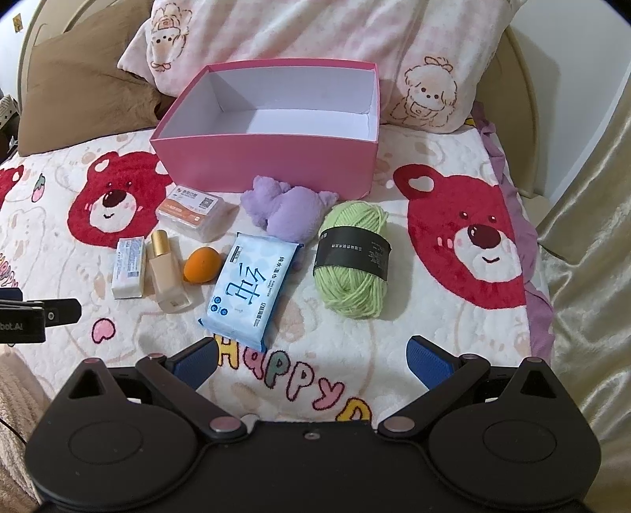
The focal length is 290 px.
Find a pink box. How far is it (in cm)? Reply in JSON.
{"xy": [272, 164], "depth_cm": 33.2}
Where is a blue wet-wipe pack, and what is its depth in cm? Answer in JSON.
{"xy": [251, 288], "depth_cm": 31.2}
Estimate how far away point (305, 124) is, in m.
0.446
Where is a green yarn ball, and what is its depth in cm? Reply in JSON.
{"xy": [351, 259], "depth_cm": 26.8}
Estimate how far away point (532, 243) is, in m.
0.335
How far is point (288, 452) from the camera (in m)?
0.050
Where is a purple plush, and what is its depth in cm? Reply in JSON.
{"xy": [286, 209], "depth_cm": 33.6}
